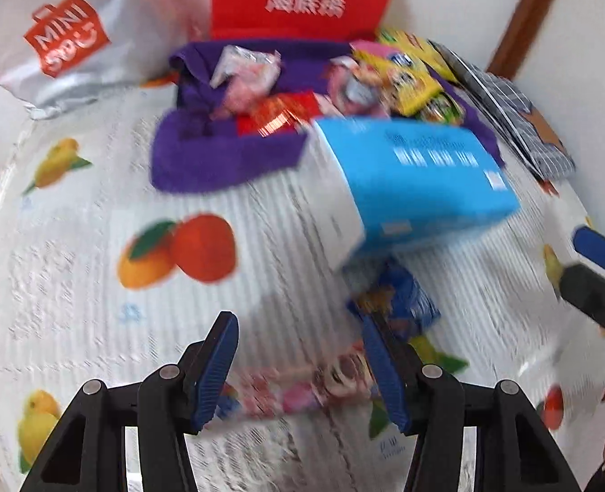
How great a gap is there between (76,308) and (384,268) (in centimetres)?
20.7

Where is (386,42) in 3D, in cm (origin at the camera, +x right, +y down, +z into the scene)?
(12.7, -30.7, 32.1)

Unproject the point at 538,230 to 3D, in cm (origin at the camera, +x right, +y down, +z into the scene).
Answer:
(28.0, -1.8, 24.1)

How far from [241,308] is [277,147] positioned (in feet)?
0.354

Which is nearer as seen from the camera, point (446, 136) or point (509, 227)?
point (446, 136)

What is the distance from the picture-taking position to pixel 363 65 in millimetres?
190

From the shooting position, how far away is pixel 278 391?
0.113 meters

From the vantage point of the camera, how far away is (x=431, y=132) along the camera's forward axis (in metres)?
0.173

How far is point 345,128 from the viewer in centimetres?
15.7

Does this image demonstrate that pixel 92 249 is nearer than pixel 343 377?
No

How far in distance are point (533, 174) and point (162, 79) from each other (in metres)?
0.523

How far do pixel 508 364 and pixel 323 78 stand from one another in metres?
0.348

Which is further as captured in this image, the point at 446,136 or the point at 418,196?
the point at 446,136

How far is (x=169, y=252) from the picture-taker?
0.536 feet

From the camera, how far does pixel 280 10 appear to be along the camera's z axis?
0.798 ft

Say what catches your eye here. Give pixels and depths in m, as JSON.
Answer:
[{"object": "blue tissue pack", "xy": [419, 177], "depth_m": 0.147}, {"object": "blue snack packet", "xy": [396, 299], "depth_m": 0.153}, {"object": "long pink snack packet", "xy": [301, 385], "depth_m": 0.116}]

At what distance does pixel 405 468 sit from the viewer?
0.378 feet

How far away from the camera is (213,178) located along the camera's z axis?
177 millimetres
